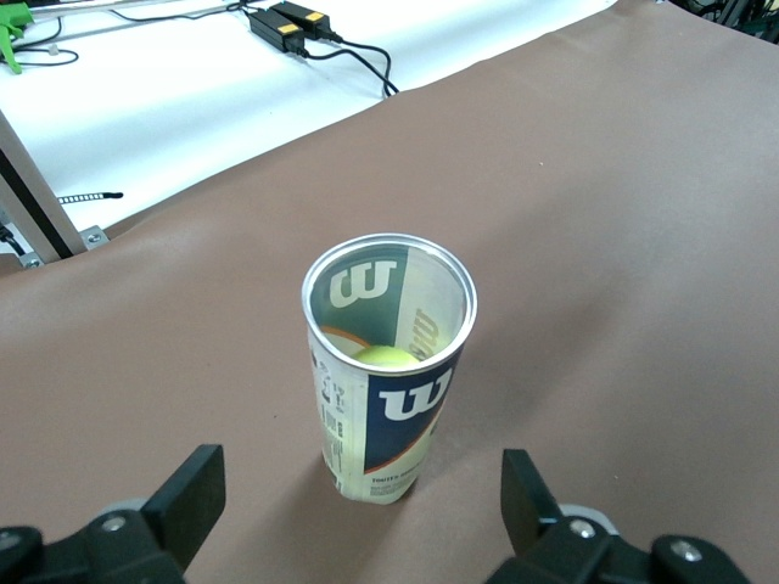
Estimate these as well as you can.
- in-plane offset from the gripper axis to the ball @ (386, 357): 0.6 cm right / 2.0 cm up
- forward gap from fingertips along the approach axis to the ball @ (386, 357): 10.1 cm
